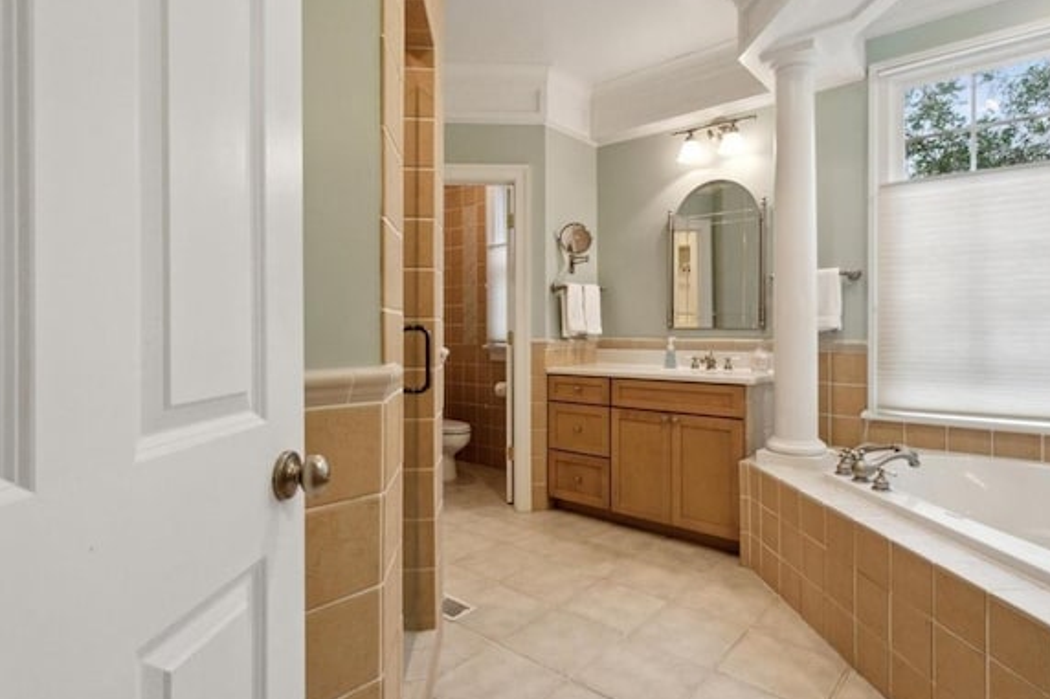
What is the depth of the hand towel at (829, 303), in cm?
261.9
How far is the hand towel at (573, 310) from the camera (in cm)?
329.1
